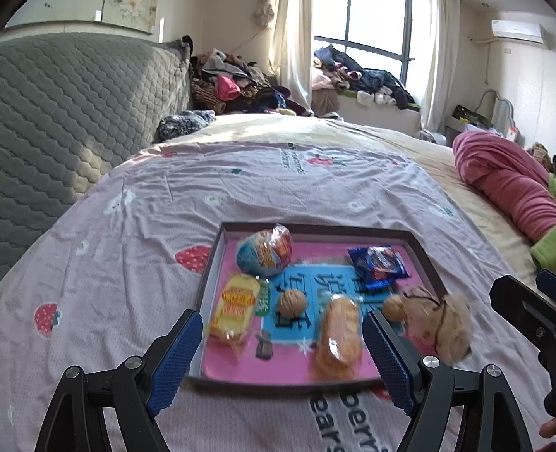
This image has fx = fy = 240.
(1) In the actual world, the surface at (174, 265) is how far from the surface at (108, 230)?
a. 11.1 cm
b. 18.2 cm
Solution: b. 18.2 cm
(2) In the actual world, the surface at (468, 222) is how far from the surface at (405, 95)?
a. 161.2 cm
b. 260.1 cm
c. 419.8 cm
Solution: b. 260.1 cm
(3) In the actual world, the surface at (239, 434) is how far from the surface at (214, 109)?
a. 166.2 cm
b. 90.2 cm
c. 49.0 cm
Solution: a. 166.2 cm
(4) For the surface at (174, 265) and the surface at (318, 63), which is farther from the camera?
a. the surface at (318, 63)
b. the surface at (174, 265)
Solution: a. the surface at (318, 63)
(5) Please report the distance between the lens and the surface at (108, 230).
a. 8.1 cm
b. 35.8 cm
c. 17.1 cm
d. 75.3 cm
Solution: b. 35.8 cm
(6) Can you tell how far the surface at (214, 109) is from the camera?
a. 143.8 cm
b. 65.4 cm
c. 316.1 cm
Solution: a. 143.8 cm
